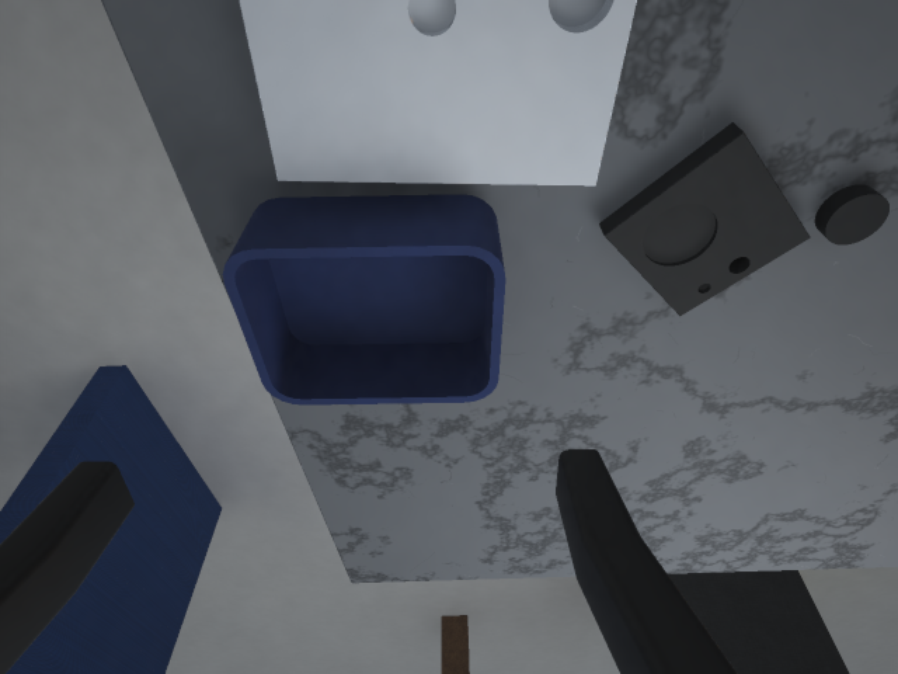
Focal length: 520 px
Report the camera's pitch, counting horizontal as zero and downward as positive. about 48 degrees
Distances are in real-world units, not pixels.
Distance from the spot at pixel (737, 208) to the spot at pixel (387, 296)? about 21 cm
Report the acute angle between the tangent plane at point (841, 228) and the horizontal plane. about 0 degrees
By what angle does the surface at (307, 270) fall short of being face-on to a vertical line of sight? about 0 degrees
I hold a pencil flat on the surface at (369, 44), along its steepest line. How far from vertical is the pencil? about 90 degrees
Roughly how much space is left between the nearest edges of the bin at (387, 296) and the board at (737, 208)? about 6 cm
